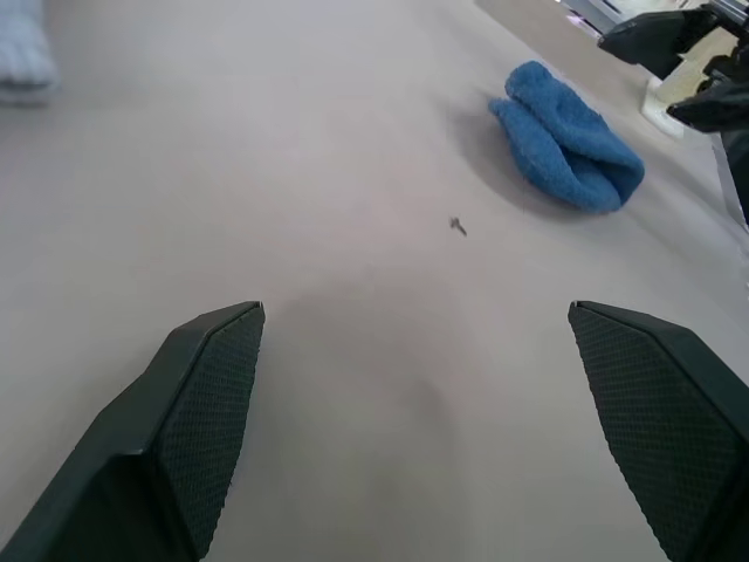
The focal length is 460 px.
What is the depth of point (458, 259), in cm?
16.3
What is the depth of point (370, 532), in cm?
9.5
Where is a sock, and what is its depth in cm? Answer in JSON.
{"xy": [568, 141], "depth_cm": 21.4}
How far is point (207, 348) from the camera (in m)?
0.07
